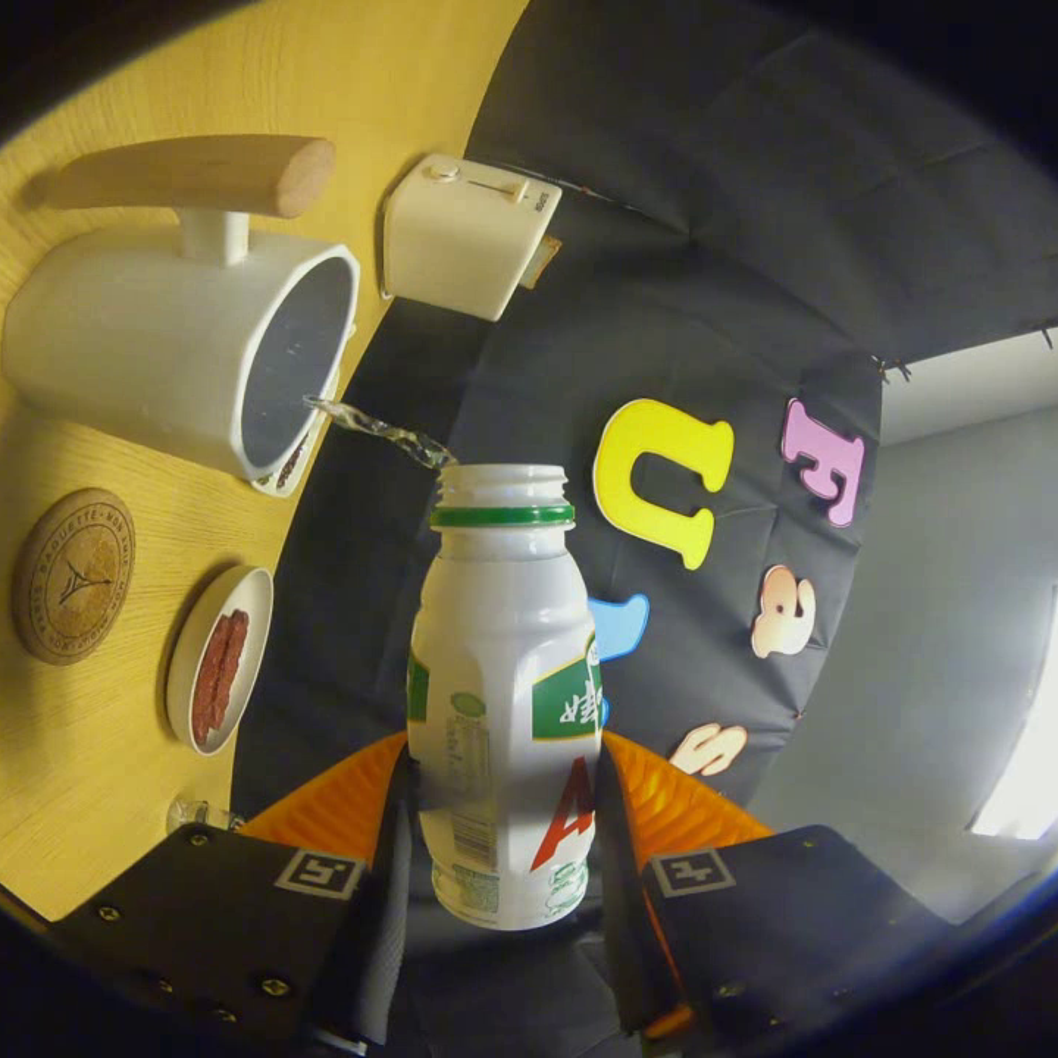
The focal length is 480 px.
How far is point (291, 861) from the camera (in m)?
0.061
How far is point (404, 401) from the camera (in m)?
0.677
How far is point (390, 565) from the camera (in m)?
0.690
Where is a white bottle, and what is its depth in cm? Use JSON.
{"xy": [504, 656], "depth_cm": 10.2}
